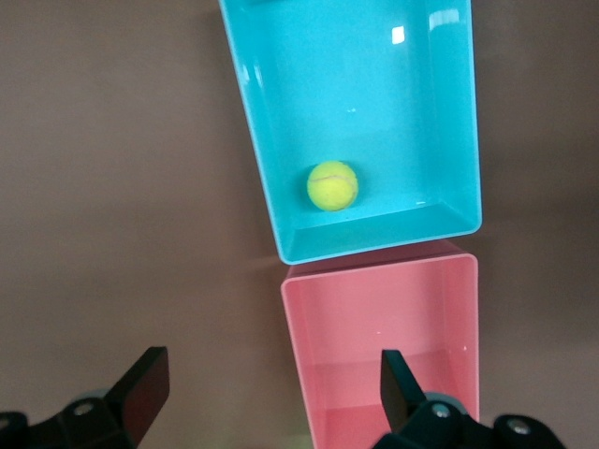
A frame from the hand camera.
- the tennis ball grasp width (cm): 6.5
- the tennis ball vs the pink bin at 404,298 farther: pink bin
- the pink bin at 404,298 to the tennis ball at 331,180 straight line (cm): 24.0
